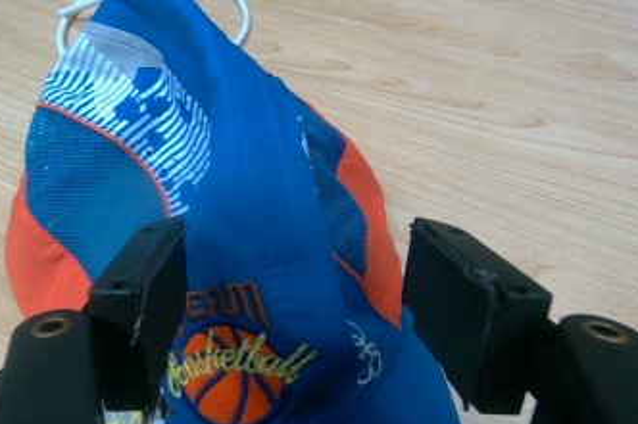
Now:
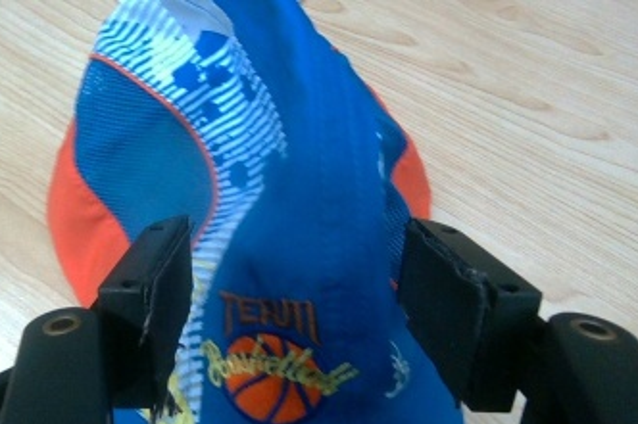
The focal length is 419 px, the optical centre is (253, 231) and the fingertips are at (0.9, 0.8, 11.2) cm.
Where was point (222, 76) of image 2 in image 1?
[161, 105]
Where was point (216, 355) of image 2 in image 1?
[172, 363]
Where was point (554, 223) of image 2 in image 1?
[509, 205]
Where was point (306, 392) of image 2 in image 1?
[267, 383]
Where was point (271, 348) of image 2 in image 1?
[224, 340]
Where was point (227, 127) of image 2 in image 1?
[172, 152]
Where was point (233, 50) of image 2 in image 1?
[167, 80]
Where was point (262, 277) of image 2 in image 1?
[204, 267]
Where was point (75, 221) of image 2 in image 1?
[33, 264]
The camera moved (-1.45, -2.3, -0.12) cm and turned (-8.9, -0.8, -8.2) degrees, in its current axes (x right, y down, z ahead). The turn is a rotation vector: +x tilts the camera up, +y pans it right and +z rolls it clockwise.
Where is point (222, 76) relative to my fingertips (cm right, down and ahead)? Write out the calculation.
Same point in image 1: (161, 105)
Lens distortion: small
With the camera's turn undone = (161, 105) rotated by (8.9, 0.8, 8.2) degrees = (186, 18)
Disparity in y = 18 - 76 = -58 px
Pixels from centre = 18 - 231 = -213 px
Depth = (focal length × move down - pixels from centre × move ahead) / disparity = (419 × (-2.3) - (-213) × (-0.12)) / (-58) = (-963.7 - 25.56) / (-58) = -989.26 / (-58) = 17.1 cm
Right of the camera = (x - centre x) × depth / focal length = (222 - 253) × 17.1 / 419 = -1.3 cm
Down from the camera = (y - centre y) × depth / focal length = (76 - 231) × 17.1 / 419 = -6.3 cm
From the fingertips = (right, down, depth) - fingertips = (-1.3, -6.3, 17.1) - (0.9, 0.8, 11.2) = (-2.2, -7.1, 5.9) cm
Between the fingers? no
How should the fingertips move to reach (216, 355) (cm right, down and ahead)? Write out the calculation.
Same point in image 1: (172, 363)
Lens distortion: small
With the camera's turn undone = (172, 363) rotated by (8.9, 0.8, 8.2) degrees = (168, 282)
Disparity in y = 282 - 355 = -73 px
Pixels from centre = 282 - 231 = 51 px
Depth = (focal length × move down - pixels from centre × move ahead) / disparity = (419 × (-2.3) - 51 × (-0.12)) / (-73) = (-963.7 - (-6.12)) / (-73) = -957.58 / (-73) = 13.1 cm
Right of the camera = (x - centre x) × depth / focal length = (216 - 253) × 13.1 / 419 = -1.2 cm
Down from the camera = (y - centre y) × depth / focal length = (355 - 231) × 13.1 / 419 = 3.9 cm
From the fingertips = (right, down, depth) - fingertips = (-1.2, 3.9, 13.1) - (0.9, 0.8, 11.2) = (-2.1, 3.1, 1.9) cm
Between the fingers? no
